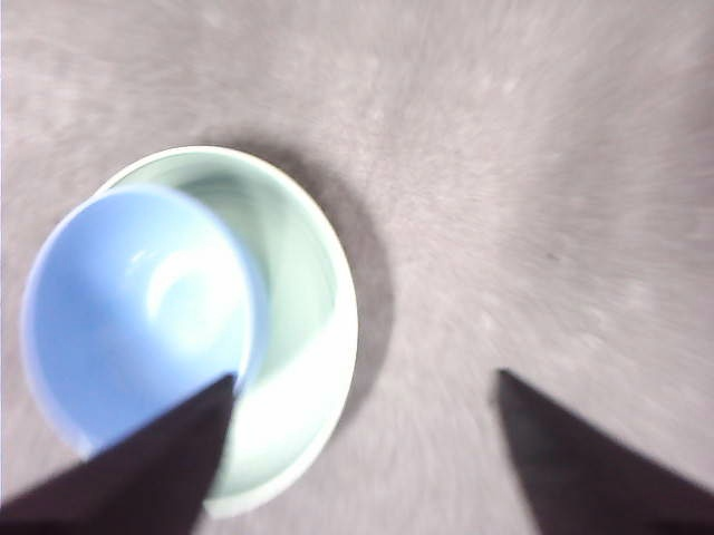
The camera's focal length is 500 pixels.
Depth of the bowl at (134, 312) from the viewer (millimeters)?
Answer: About 297 millimeters.
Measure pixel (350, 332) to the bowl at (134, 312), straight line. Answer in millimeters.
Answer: Just about 137 millimeters.
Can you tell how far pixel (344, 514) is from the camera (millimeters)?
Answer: Approximately 268 millimeters.
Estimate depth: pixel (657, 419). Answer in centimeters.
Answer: Looks like 22.8 centimeters.
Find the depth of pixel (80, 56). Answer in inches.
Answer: Approximately 13.3 inches.
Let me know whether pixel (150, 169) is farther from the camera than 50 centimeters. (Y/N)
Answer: N
